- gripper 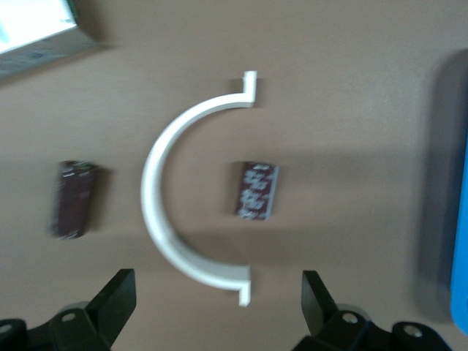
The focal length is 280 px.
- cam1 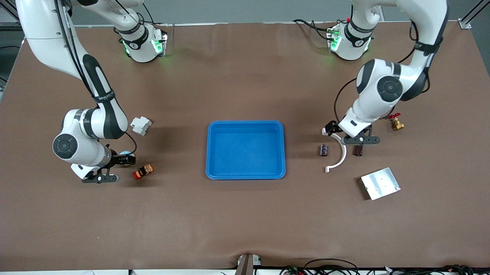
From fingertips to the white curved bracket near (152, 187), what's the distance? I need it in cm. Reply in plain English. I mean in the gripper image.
The gap is 10.9 cm.

